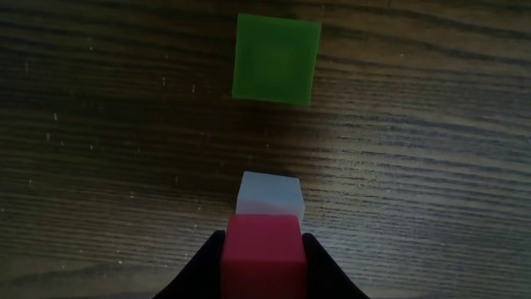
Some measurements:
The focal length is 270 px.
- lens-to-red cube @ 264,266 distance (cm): 8
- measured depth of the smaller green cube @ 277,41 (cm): 8
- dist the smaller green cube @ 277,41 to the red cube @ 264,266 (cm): 7
